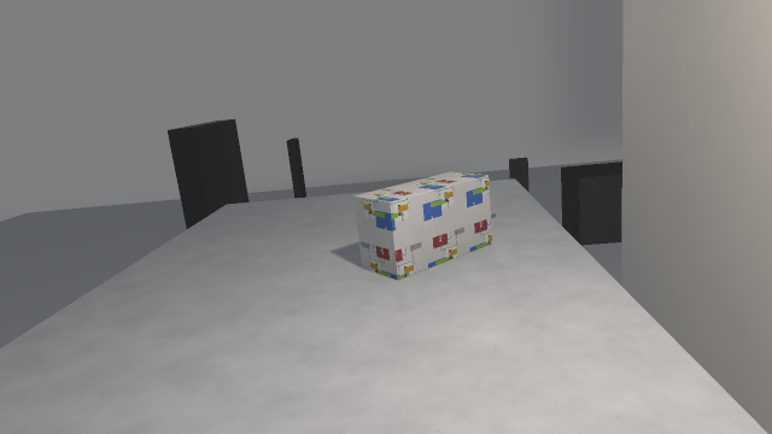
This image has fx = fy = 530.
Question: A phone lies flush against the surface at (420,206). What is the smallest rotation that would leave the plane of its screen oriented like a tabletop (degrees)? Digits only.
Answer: 90

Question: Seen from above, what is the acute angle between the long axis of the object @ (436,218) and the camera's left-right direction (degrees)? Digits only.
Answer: 39

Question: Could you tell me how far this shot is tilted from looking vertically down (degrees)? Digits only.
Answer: 76

